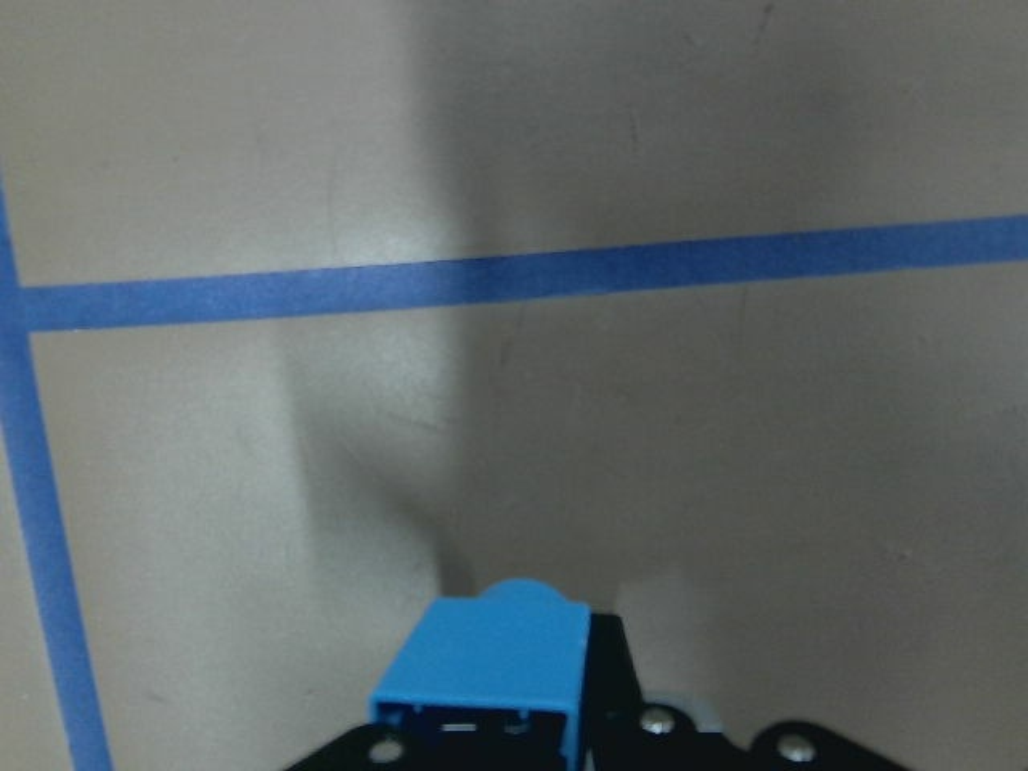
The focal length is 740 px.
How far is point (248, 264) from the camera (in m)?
0.164
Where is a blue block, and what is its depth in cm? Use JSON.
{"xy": [505, 649], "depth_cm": 13.2}
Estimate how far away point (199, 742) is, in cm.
18.4
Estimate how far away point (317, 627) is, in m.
0.179
